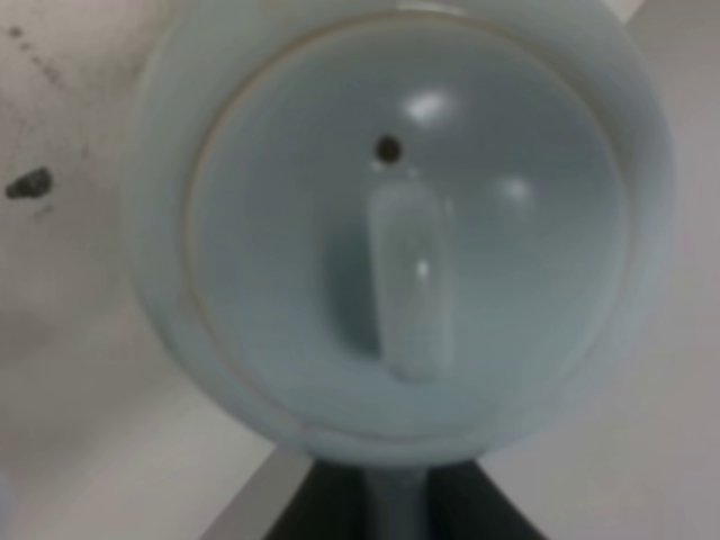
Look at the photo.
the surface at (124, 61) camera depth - 17.3 cm
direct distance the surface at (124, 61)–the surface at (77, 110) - 1.7 cm
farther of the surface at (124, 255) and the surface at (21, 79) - The surface at (124, 255)
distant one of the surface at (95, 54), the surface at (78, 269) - The surface at (78, 269)
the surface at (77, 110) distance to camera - 17.1 cm
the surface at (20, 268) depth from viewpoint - 18.3 cm
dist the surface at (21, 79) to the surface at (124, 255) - 6.3 cm
